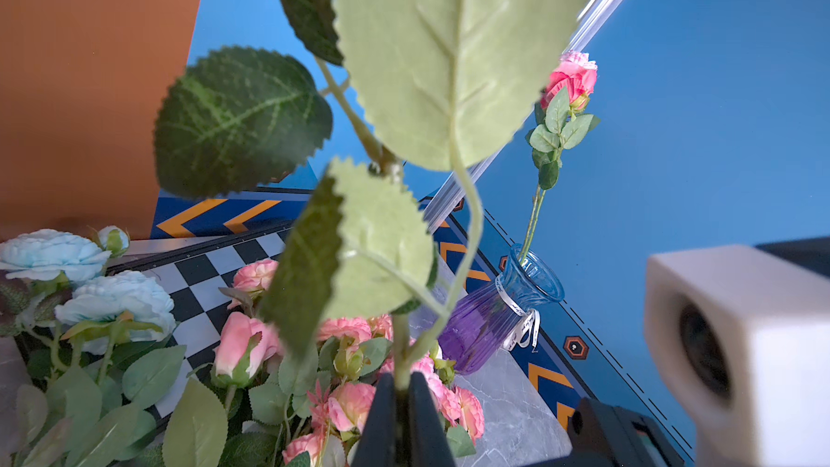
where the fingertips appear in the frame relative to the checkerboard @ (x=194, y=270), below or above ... Below
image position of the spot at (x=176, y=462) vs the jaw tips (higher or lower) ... Lower
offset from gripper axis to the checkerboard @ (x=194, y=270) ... Left 250 mm, then down 139 mm
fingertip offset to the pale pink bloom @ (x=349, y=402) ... Left 47 mm, then down 173 mm, then forward 111 mm
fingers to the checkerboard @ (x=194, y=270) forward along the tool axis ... 241 mm
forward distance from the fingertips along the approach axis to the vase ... 311 mm
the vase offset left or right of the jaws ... Right 135 mm
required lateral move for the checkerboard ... Left
